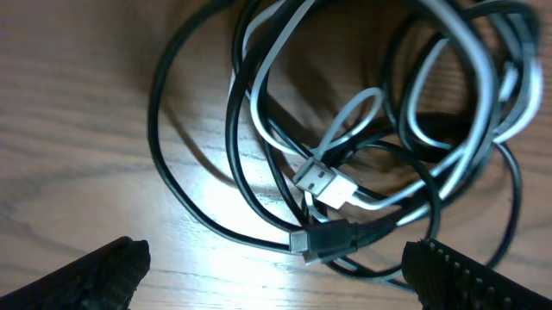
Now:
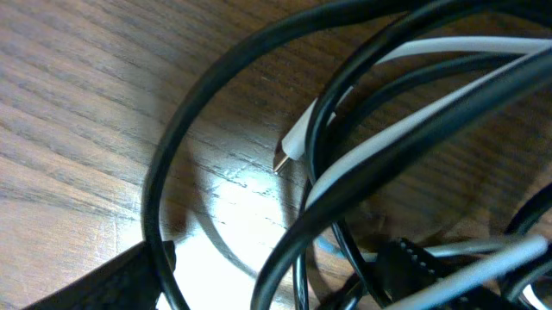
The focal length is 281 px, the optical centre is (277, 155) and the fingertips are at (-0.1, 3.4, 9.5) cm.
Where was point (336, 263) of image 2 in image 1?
[296, 155]
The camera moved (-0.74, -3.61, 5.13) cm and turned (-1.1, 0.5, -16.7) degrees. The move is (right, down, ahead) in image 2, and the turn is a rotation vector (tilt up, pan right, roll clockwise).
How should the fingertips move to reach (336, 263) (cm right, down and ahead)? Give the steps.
In image 1: (296, 155)
Lens distortion: small
Without the rotation = (296, 155) rotated by (1.1, -0.5, 16.7) degrees = (294, 155)
Shift in y = 155 − 263 = -108 px
Pixels from centre = 155 − 155 = 0 px
Depth = (focal length × move down − pixels from centre × move ahead) / shift = (281 × (-3.61) − 0 × 5.13) / (-108) = (-1014.41 − 0) / (-108) = -1014.41 / (-108) = 9.4 cm
Right of the camera = (x − centre x) × depth / focal length = (336 − 277) × 9.4 / 281 = 2.0 cm
Down from the camera = (y − centre y) × depth / focal length = (263 − 155) × 9.4 / 281 = 3.6 cm
Offset = (right, down, depth) − fingertips = (2.0, 3.6, 9.4) − (-0.1, 3.4, 9.5) = (2.1, 0.2, -0.1) cm
Between the fingers? maybe
